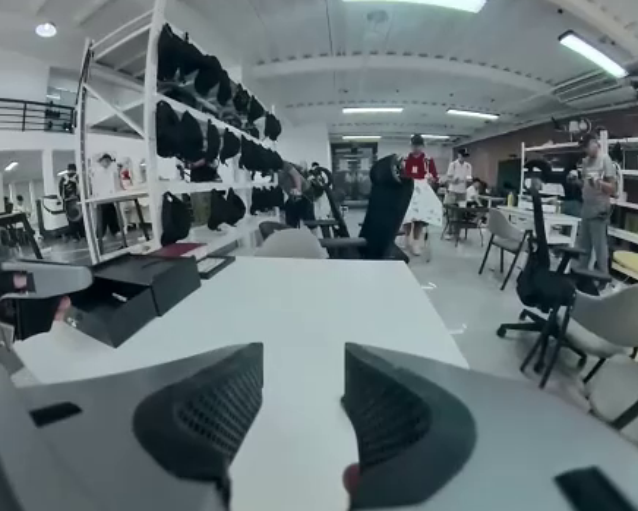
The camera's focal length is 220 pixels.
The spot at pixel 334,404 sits 21.6 centimeters from the camera.
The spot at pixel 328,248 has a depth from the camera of 96.8 centimeters.
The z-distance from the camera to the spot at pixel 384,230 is 113.7 centimeters.
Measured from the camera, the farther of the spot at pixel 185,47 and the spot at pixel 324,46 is the spot at pixel 324,46.
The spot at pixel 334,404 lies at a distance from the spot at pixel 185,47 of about 136.9 centimeters.
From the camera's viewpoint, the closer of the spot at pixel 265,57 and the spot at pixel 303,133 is the spot at pixel 265,57.
